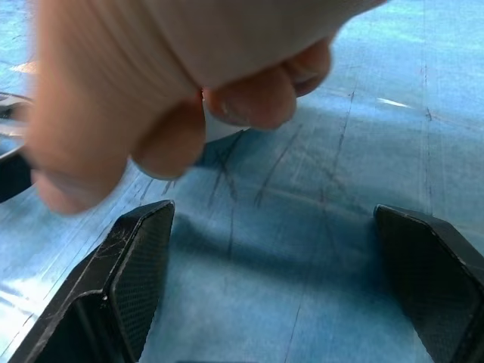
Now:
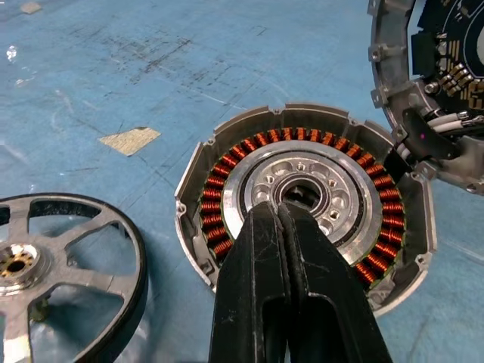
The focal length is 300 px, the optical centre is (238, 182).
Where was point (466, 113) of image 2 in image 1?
out of view
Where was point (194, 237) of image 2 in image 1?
moved
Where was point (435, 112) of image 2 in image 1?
out of view
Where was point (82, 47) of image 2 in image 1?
out of view
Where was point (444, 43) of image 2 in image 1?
out of view
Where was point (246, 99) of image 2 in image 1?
hidden
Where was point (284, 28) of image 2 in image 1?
out of view
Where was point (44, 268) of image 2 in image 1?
out of view
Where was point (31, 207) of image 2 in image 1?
out of view
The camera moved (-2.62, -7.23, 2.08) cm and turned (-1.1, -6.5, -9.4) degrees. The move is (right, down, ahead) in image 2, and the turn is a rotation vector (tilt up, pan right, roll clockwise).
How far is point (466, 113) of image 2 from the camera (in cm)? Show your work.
In image 1: out of view, so can't triangulate
Estimated depth ≈ 9.9 cm
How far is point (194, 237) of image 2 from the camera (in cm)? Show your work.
In image 1: it moved, so can't triangulate
Estimated depth ≈ 11.8 cm
